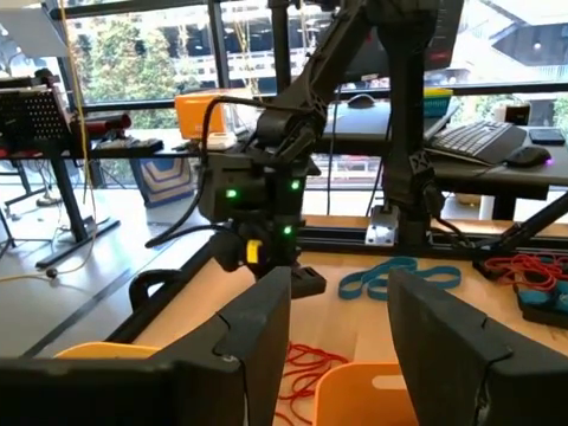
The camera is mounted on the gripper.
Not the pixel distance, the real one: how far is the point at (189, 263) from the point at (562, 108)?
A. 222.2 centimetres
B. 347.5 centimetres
B. 347.5 centimetres
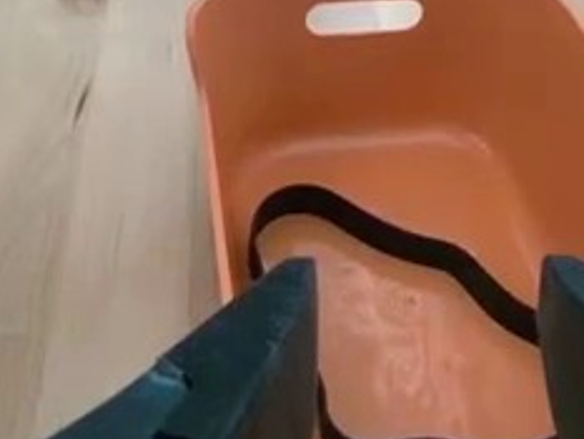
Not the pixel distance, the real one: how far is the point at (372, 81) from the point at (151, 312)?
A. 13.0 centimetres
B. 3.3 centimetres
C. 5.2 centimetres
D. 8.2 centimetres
A. 13.0 centimetres
